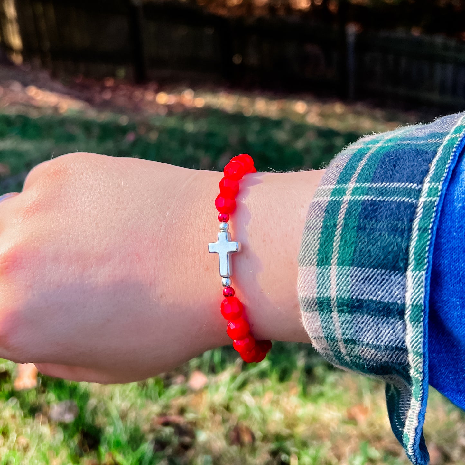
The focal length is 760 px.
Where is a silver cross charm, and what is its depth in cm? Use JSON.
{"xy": [224, 249], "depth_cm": 25.7}
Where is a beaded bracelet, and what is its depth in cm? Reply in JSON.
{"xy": [225, 263], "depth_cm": 25.7}
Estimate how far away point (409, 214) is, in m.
0.229
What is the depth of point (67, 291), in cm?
26.9
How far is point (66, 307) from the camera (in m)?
0.270
